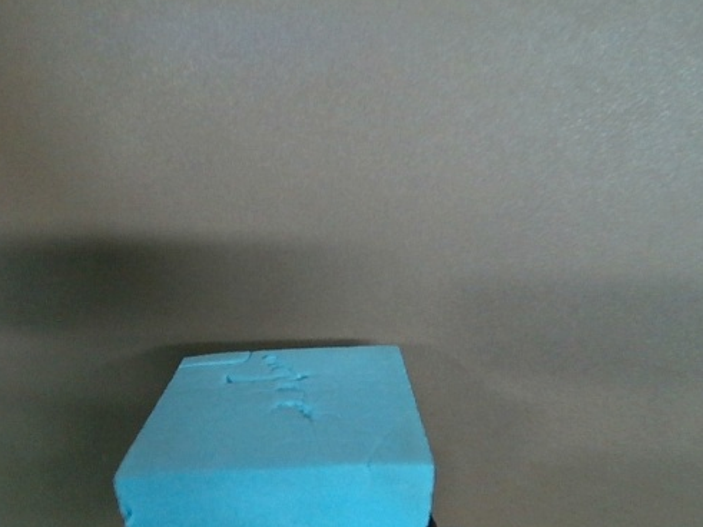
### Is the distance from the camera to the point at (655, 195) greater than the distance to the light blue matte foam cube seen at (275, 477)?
yes

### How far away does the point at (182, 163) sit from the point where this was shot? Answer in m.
The camera is 0.181m from the point at (182, 163).

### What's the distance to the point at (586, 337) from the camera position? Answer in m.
Somewhere near 0.178m.

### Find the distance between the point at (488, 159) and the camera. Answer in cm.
Roughly 17.3cm from the viewpoint.

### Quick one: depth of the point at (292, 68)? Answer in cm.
17.4cm or so.

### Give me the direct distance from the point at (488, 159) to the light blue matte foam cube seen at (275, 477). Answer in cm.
11.7cm

